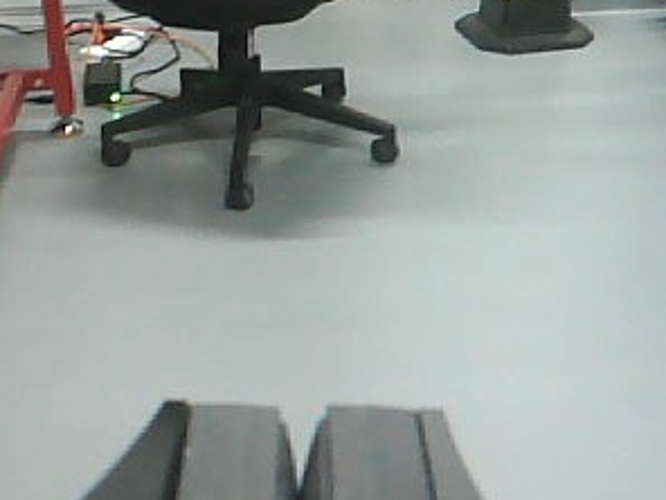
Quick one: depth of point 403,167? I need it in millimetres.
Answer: 2338 millimetres.
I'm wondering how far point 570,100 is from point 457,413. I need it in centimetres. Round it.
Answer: roughly 126 centimetres
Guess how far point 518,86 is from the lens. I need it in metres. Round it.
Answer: Close to 2.74 metres.
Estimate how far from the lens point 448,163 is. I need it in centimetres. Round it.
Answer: The depth is 236 centimetres.
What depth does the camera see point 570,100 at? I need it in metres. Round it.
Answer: Close to 2.65 metres.
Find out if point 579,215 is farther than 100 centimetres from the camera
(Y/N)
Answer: Y
